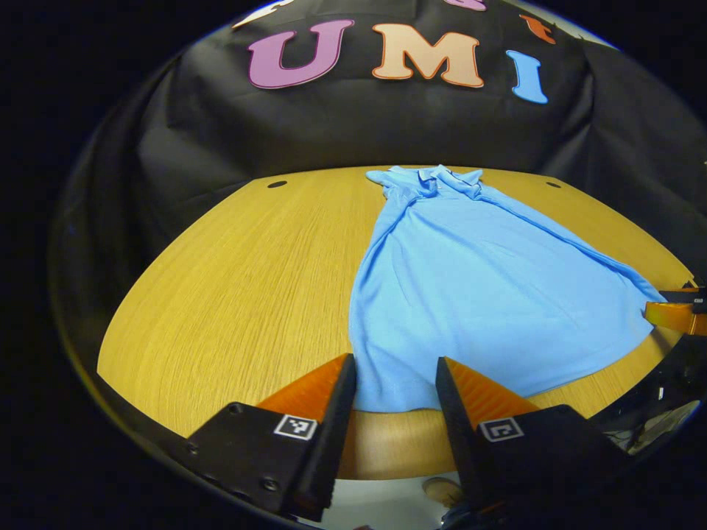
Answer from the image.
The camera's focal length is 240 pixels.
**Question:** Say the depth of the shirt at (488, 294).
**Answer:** 17.8 centimetres

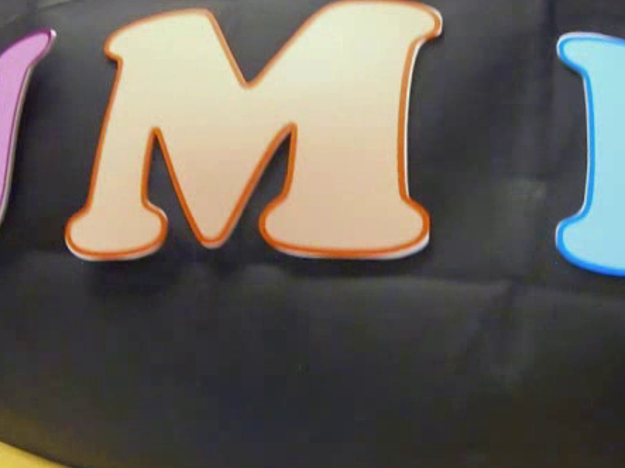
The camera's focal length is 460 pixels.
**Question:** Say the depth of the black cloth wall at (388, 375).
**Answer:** 38.5 centimetres

